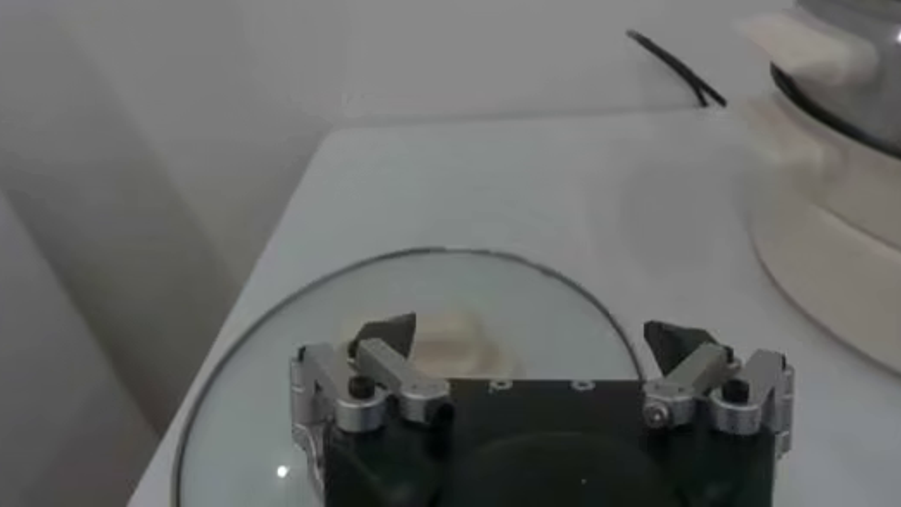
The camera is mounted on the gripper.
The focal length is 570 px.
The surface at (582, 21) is 11.6 centimeters above the work surface.
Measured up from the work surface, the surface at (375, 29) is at 11.8 centimeters.
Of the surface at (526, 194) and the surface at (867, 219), the surface at (526, 194) is lower.
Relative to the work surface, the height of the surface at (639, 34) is 9.9 centimeters.
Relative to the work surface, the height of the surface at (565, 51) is 8.3 centimeters.
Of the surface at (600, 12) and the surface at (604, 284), the surface at (604, 284) is lower.
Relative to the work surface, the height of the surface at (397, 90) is 4.7 centimeters.
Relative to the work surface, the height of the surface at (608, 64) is 6.5 centimeters.
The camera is 31.3 centimeters above the work surface.
